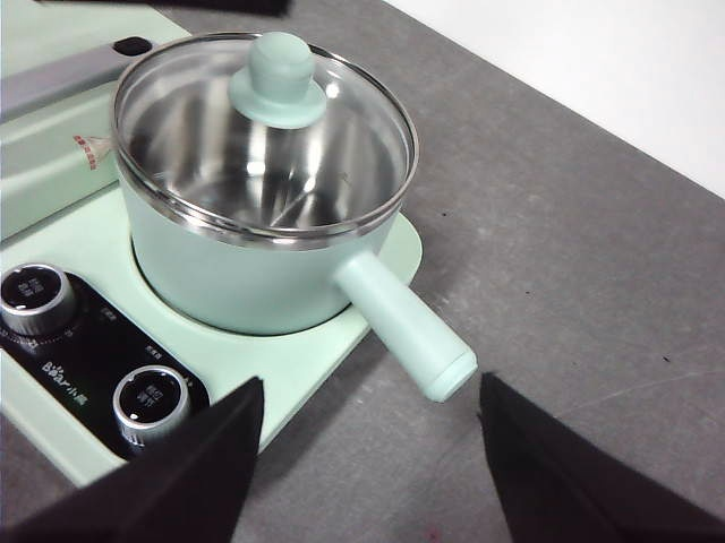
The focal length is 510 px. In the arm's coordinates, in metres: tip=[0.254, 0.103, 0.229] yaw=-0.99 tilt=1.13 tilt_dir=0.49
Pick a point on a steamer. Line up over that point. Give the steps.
Steamer: pixel (250, 284)
Where the gripper would land: below the picture
Gap right in the picture ≈ -0.043 m
Gap up in the picture ≈ 0.105 m
Picture right, in the arm's axes = (cos(yaw), sin(yaw)) = (cos(-0.99), sin(-0.99)) = (0.549, -0.836)
Picture up, in the arm's axes = (-sin(yaw), cos(yaw)) = (0.836, 0.549)
Move = gap right × picture right + gap up × picture up = -0.043 × (0.549, -0.836) + 0.105 × (0.836, 0.549) = (0.064, 0.094) m
Goal = tip + move = (0.254, 0.103) + (0.064, 0.094) = (0.318, 0.197) m
Length of the move = √(0.064² + 0.094²) = 0.114 m
Lined up already (within 0.02 m)? 0.114 ≥ 0.02, so no
